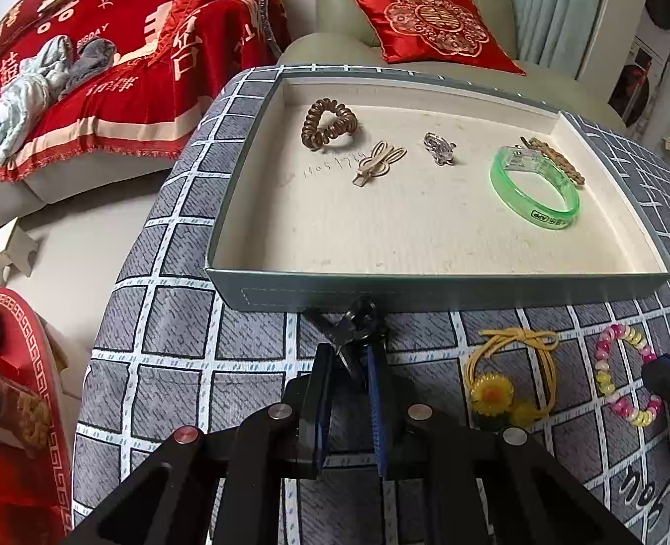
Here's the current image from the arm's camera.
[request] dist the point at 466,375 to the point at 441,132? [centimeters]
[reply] 19.7 cm.
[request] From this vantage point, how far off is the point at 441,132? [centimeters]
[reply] 22.8 cm.
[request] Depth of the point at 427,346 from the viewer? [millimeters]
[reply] 132 mm.
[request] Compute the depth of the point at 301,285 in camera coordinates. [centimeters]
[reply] 11.9 cm.
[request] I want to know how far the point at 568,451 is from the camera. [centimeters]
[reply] 9.7 cm.
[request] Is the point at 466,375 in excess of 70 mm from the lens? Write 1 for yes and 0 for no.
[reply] 1
